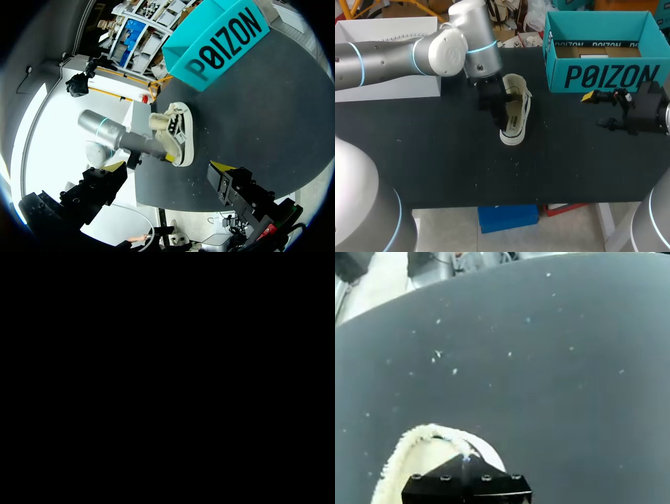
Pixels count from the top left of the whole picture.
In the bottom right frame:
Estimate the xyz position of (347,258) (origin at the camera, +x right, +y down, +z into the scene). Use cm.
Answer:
(-135.1, -113.3, 126.7)

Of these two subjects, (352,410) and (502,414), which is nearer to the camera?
(502,414)

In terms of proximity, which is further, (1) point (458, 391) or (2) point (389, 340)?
(2) point (389, 340)

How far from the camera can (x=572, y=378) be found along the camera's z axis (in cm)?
15.8

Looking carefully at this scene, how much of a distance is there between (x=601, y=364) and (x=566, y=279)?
3.80 inches

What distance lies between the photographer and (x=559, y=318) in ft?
0.582

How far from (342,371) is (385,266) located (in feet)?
6.007

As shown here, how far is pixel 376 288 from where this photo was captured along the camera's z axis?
1371 mm

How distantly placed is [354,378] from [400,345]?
0.072 metres

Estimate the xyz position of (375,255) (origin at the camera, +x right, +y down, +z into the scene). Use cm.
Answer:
(-126.7, -132.9, 161.4)

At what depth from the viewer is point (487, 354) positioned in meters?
0.175

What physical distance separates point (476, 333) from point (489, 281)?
68mm

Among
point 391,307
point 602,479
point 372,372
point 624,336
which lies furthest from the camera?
point 391,307

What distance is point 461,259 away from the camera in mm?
793

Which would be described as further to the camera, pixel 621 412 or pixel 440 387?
pixel 440 387

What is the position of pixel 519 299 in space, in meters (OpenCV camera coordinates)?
(0.019, -0.074, 0.190)

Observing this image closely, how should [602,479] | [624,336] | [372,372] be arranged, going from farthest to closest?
[372,372] > [624,336] > [602,479]

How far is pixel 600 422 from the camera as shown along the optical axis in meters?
0.143

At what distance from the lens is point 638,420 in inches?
5.44

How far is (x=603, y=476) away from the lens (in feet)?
0.424

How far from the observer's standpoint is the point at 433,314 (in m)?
0.201

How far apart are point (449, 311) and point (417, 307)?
0.043 m

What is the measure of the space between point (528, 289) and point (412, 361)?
5.28 inches
